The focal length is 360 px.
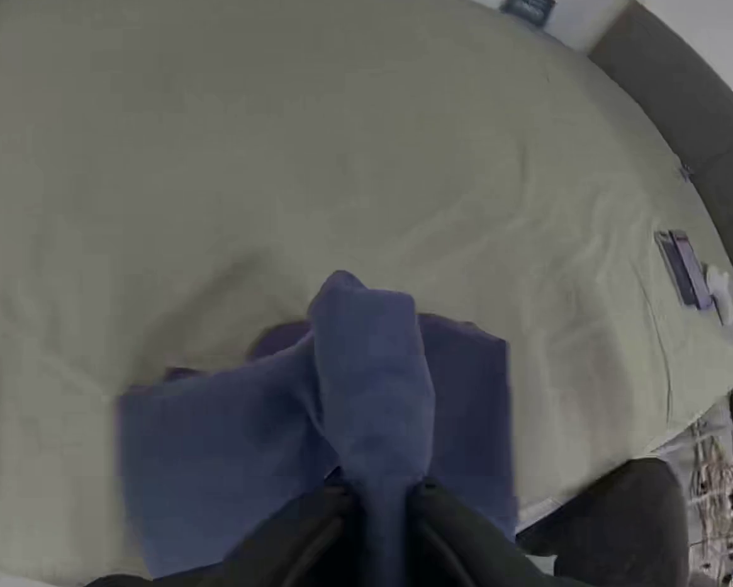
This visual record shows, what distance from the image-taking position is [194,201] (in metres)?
0.259

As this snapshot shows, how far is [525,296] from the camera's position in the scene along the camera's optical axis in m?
0.325

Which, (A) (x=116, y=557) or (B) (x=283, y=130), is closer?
(A) (x=116, y=557)

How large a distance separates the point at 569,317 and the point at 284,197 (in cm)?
30.4

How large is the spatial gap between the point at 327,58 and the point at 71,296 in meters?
0.391

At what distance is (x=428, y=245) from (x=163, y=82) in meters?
0.333

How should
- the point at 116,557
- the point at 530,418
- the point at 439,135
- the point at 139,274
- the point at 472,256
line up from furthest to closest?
the point at 439,135 → the point at 472,256 → the point at 530,418 → the point at 139,274 → the point at 116,557

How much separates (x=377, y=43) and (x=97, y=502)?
614 mm

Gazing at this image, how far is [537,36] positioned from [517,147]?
0.738 meters

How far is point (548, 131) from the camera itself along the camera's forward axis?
1.608ft

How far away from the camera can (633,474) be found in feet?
0.921

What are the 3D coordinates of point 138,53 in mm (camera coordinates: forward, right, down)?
(317, -281, -297)

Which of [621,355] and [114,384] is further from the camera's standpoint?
[621,355]

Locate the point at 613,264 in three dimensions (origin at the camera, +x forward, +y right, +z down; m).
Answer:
(0.404, 0.330, -0.044)

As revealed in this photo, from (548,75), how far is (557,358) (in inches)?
26.38

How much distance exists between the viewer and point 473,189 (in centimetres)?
36.3

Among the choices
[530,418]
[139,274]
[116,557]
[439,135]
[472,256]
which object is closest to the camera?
[116,557]

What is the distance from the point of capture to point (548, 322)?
32.3 centimetres

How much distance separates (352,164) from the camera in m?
0.323

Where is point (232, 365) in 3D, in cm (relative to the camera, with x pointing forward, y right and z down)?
(22.2, -8.9, 4.6)

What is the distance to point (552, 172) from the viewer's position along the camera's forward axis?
43.7cm

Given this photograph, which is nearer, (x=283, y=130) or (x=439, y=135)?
(x=283, y=130)

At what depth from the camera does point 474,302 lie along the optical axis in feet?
0.994
